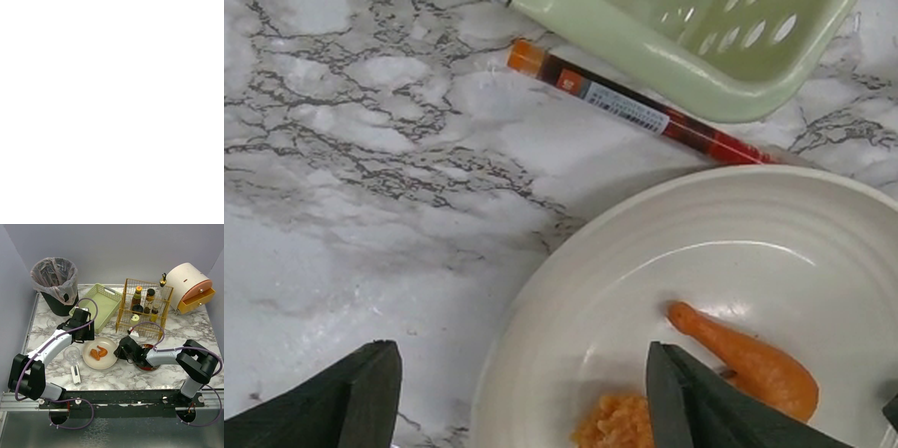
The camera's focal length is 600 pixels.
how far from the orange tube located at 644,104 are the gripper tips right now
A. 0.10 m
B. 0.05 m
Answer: A.
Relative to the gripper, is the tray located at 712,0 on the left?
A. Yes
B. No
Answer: B.
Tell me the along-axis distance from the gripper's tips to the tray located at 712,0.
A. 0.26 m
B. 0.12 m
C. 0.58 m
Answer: B.
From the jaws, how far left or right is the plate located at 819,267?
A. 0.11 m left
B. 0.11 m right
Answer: B.
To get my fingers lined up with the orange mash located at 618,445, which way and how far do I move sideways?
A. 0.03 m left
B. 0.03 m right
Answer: B.
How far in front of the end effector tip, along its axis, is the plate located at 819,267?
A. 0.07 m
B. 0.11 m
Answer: A.
